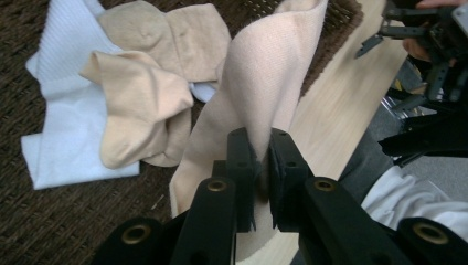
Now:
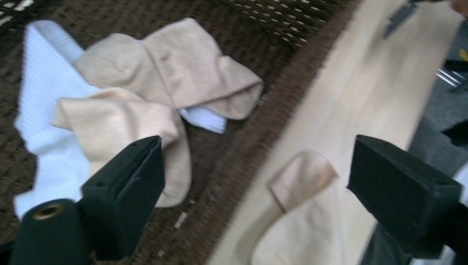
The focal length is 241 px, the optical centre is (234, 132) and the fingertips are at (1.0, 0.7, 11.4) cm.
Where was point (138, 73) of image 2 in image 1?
[158, 42]
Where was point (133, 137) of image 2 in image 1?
[154, 99]
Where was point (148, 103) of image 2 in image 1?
[166, 71]
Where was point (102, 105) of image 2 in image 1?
[131, 65]
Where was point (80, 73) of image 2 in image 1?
[103, 30]
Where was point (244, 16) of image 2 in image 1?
[253, 12]
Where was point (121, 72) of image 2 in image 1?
[144, 38]
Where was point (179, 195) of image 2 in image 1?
[178, 159]
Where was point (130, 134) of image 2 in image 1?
[153, 96]
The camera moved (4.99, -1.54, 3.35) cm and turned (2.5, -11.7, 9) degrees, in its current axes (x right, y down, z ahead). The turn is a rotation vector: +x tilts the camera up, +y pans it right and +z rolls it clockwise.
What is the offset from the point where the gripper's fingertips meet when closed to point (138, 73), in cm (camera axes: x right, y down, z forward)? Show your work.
In image 1: (158, 42)
Lens distortion: small
Corrected for the turn = (158, 42) rotated by (-2.5, 11.7, -9) degrees = (199, 66)
Parallax in x = 199 − 138 = 61 px
Pixels from centre = 199 − 234 = -35 px
Depth = (focal length × move right − pixels from centre × move ahead) ÷ parallax = (241 × 4.99 − (-35) × 3.35) ÷ 61 = (1202.59 − (-117.25)) ÷ 61 = 1319.84 ÷ 61 = 21.6 cm
Right of the camera = (x − centre x) × depth ÷ focal length = (138 − 234) × 21.6 ÷ 241 = -8.6 cm
Down from the camera = (y − centre y) × depth ÷ focal length = (73 − 132) × 21.6 ÷ 241 = -5.3 cm
From the fingertips = (right, down, depth) − fingertips = (-8.6, -5.3, 21.6) − (1.0, 0.7, 11.4) = (-9.6, -6.0, 10.2) cm
Between the fingers? no
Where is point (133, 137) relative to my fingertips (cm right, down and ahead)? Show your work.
In image 1: (154, 99)
Lens distortion: small
Corrected for the turn = (154, 99) rotated by (-2.5, 11.7, -9) degrees = (203, 119)
Parallax in x = 203 − 133 = 70 px
Pixels from centre = 203 − 234 = -31 px
Depth = (focal length × move right − pixels from centre × move ahead) ÷ parallax = (241 × 4.99 − (-31) × 3.35) ÷ 70 = (1202.59 − (-103.85)) ÷ 70 = 1306.44 ÷ 70 = 18.7 cm
Right of the camera = (x − centre x) × depth ÷ focal length = (133 − 234) × 18.7 ÷ 241 = -7.8 cm
Down from the camera = (y − centre y) × depth ÷ focal length = (137 − 132) × 18.7 ÷ 241 = 0.4 cm
From the fingertips = (right, down, depth) − fingertips = (-7.8, 0.4, 18.7) − (1.0, 0.7, 11.4) = (-8.8, -0.3, 7.3) cm
Between the fingers? no
